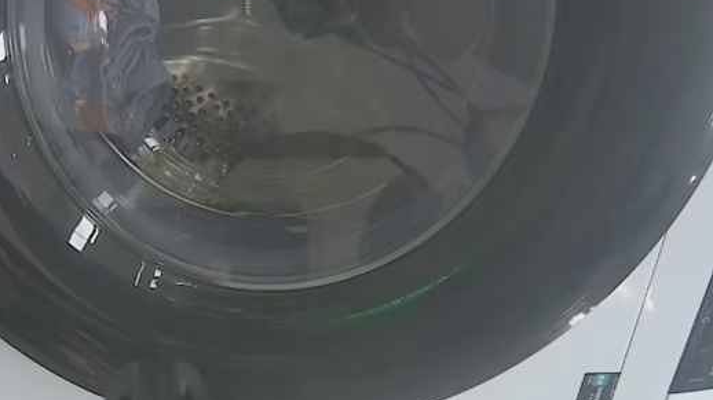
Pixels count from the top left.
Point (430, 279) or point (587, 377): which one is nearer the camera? point (430, 279)
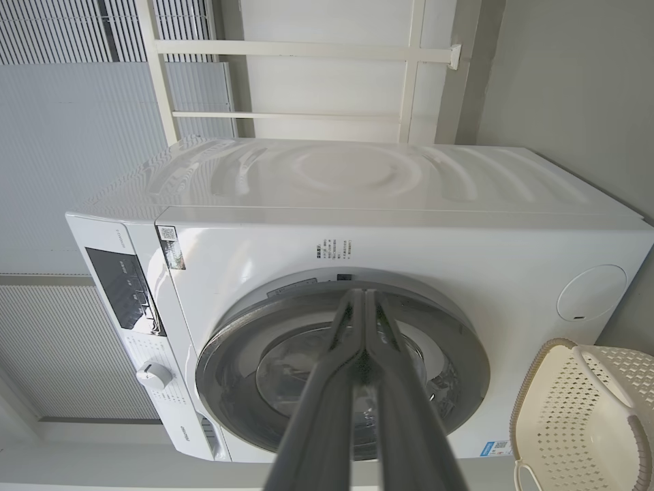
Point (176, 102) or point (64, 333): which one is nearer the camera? point (176, 102)
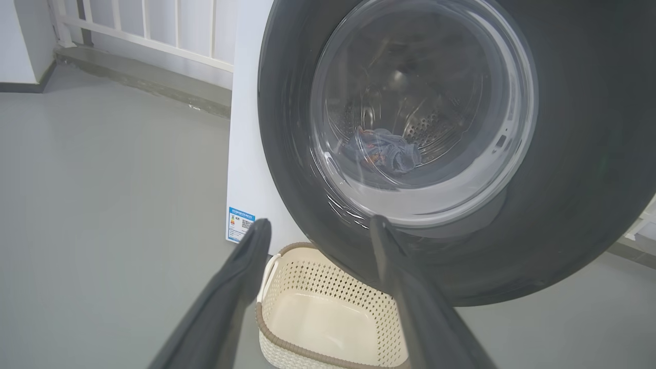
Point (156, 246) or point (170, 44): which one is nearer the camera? point (156, 246)
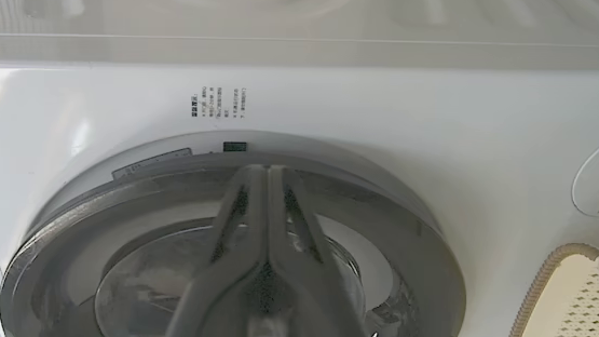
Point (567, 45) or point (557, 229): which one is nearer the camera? point (567, 45)
